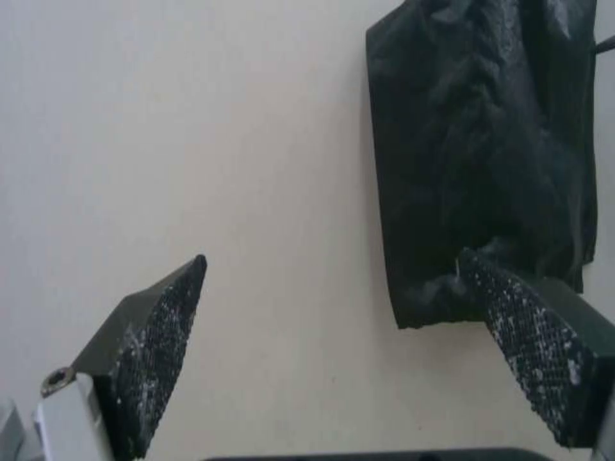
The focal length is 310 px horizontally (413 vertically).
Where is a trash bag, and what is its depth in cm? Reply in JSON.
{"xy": [481, 84], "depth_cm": 35.8}
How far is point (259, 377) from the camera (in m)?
0.480
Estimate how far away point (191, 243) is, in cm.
43.8
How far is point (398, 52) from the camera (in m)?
0.371
